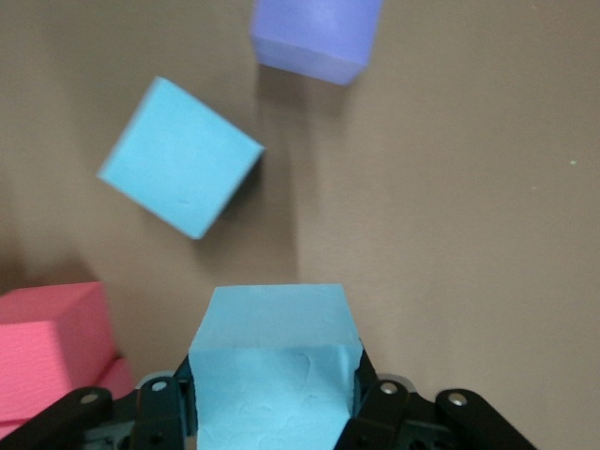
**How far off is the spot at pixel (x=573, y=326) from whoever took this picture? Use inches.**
The depth is 11.6 inches.

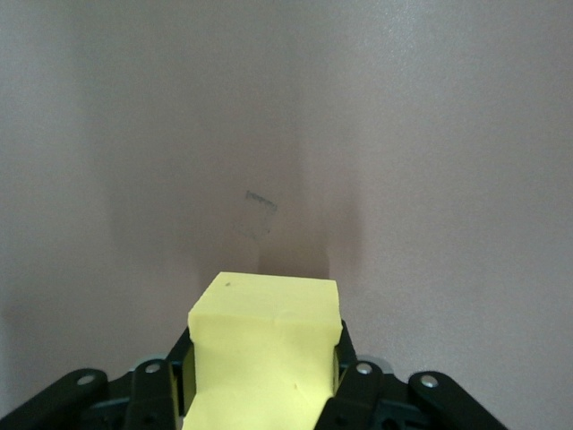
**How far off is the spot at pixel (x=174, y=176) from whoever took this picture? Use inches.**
The depth is 8.2 inches.

